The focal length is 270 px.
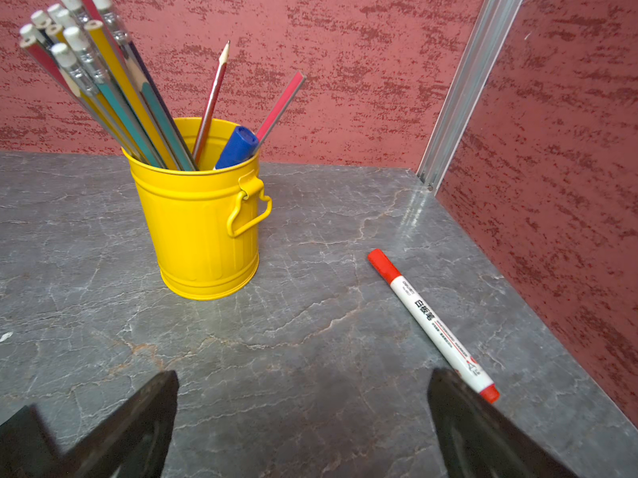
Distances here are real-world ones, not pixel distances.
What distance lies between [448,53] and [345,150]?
0.198 metres

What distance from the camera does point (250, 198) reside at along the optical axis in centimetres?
18.5

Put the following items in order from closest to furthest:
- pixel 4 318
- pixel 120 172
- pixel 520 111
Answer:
1. pixel 4 318
2. pixel 120 172
3. pixel 520 111

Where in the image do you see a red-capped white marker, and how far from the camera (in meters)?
(433,327), 0.230 meters

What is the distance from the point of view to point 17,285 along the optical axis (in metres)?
0.205

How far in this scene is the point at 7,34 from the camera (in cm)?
29.3

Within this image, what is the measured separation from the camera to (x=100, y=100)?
0.121 m

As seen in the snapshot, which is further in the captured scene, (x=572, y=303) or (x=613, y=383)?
(x=572, y=303)

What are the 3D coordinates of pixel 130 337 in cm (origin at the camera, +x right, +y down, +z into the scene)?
(-14.2, 6.9, 19.3)

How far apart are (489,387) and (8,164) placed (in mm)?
570

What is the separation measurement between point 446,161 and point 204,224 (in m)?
0.449

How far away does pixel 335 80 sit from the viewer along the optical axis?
0.404 m

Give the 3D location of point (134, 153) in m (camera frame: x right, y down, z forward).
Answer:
(-0.112, -0.048, 0.153)

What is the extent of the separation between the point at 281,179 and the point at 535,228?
33.3 cm

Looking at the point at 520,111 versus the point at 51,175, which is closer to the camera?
the point at 51,175

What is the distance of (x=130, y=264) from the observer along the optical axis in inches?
9.47

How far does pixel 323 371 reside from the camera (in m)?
0.202

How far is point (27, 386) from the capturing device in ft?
0.521
